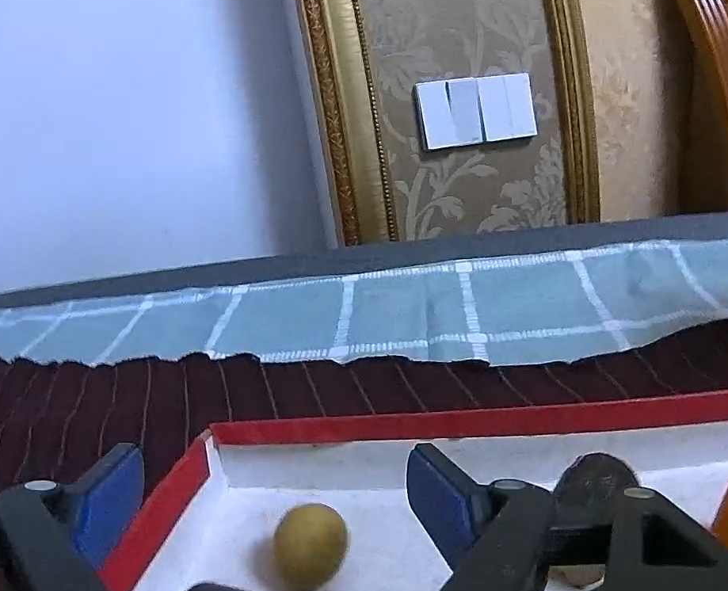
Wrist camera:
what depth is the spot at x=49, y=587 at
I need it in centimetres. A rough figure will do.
6 centimetres.
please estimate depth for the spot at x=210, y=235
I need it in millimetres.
830 millimetres.
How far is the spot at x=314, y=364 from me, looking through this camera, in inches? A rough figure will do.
14 inches.
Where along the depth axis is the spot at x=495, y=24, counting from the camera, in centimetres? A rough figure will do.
74 centimetres.
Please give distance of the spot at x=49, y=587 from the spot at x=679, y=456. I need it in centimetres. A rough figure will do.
24 centimetres.
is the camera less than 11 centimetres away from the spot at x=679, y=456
No.
